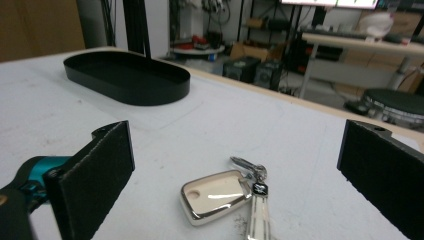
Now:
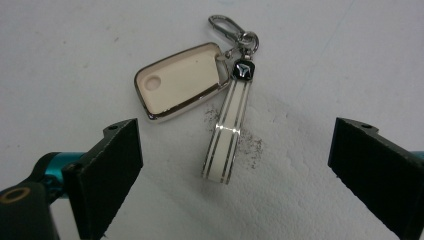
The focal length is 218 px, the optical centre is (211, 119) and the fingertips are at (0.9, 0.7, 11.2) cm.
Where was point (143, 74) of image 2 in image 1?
[188, 186]
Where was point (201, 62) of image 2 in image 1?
[229, 182]
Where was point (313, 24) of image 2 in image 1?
[299, 165]
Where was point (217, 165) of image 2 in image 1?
out of view
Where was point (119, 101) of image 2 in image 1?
[162, 209]
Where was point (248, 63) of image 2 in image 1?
[262, 184]
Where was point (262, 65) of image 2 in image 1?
[271, 188]
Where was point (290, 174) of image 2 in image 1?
out of view
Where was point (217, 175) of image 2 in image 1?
out of view
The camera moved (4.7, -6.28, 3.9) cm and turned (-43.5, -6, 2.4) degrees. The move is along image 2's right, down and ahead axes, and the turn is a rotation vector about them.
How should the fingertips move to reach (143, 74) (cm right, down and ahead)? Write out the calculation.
In image 1: (188, 186)
Lens distortion: small
Without the rotation = (188, 186) rotated by (43.5, 6, -2.4) degrees = (211, 11)
Shift in x = 211 - 143 = 68 px
Pixels from centre = 211 - 211 = 0 px
Depth = (focal length * move right - pixels from centre * move ahead) / shift = (218 * 4.7 - 0 * 3.9) / 68 = (1024.6 - 0) / 68 = 1024.6 / 68 = 15.1 cm
Right of the camera = (x - centre x) * depth / focal length = (143 - 211) * 15.1 / 218 = -4.7 cm
Down from the camera = (y - centre y) * depth / focal length = (74 - 119) * 15.1 / 218 = -3.1 cm
Offset = (right, down, depth) - fingertips = (-4.7, -3.1, 15.1) - (0.9, 0.7, 11.2) = (-5.6, -3.8, 3.9) cm
Would the fingertips close on that exact spot? no
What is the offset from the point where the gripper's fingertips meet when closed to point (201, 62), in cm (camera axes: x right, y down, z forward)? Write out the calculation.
In image 1: (229, 182)
Lens distortion: small
Without the rotation = (229, 182) rotated by (43.5, 6, -2.4) degrees = (255, 4)
Shift in y = 4 - 62 = -58 px
Pixels from centre = 4 - 119 = -115 px
Depth = (focal length * move down - pixels from centre * move ahead) / shift = (218 * (-6.28) - (-115) * 3.9) / (-58) = (-1369.04 - (-448.5)) / (-58) = -920.54 / (-58) = 15.9 cm
Right of the camera = (x - centre x) * depth / focal length = (201 - 211) * 15.9 / 218 = -0.7 cm
Down from the camera = (y - centre y) * depth / focal length = (62 - 119) * 15.9 / 218 = -4.2 cm
Offset = (right, down, depth) - fingertips = (-0.7, -4.2, 15.9) - (0.9, 0.7, 11.2) = (-1.6, -4.9, 4.7) cm
Would the fingertips close on that exact spot? no
